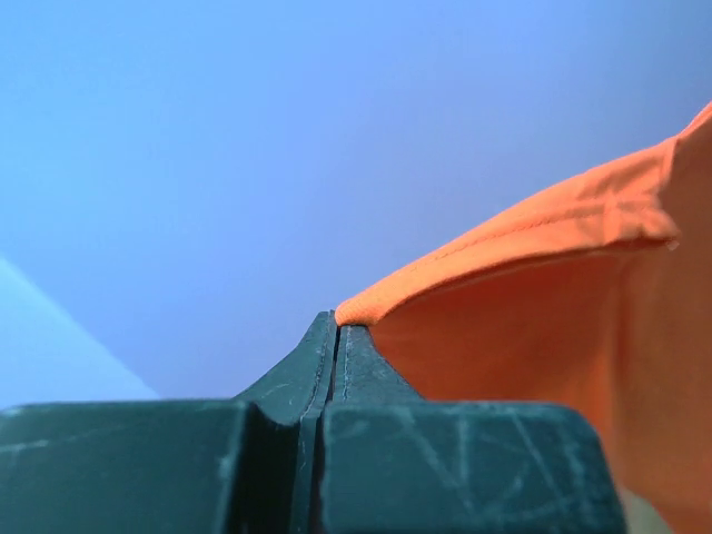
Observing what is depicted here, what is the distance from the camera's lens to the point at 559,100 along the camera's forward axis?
0.403 metres

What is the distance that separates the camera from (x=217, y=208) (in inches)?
19.41

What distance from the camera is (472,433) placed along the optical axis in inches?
1.25

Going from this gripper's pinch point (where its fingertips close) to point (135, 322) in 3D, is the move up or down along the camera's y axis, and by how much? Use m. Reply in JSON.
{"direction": "down", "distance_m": 0.050}

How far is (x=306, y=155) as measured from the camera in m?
0.452

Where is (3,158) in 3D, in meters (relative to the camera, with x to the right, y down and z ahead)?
(-0.400, -0.129, 0.485)

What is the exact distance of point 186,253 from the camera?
527 mm

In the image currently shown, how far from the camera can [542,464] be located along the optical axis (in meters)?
0.030

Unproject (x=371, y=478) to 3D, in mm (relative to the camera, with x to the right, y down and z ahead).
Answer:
(1, 14, 30)

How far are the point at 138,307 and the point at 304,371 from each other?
0.562 m

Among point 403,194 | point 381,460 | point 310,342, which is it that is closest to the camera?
point 381,460

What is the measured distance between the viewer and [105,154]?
0.473m

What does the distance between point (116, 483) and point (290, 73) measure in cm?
43.9

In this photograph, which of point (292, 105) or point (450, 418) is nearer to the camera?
point (450, 418)

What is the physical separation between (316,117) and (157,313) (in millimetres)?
341

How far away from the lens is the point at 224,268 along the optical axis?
533 millimetres

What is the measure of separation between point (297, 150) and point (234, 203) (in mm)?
97

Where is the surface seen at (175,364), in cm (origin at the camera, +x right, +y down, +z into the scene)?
(-26.5, 13.1, 62.3)

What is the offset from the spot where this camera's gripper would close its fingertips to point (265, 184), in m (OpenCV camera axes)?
(-0.096, -0.113, 0.324)

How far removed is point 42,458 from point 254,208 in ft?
1.562

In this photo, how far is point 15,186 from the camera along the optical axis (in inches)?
19.79

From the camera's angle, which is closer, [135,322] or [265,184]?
[265,184]

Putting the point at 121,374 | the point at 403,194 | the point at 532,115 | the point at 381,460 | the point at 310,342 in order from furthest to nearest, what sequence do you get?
the point at 121,374 → the point at 403,194 → the point at 532,115 → the point at 310,342 → the point at 381,460

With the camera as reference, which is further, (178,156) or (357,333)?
(178,156)

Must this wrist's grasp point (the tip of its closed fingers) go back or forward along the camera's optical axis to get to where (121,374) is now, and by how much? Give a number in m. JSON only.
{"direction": "forward", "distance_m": 0.511}

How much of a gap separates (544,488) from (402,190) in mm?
446

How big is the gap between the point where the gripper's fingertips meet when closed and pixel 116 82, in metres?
0.426
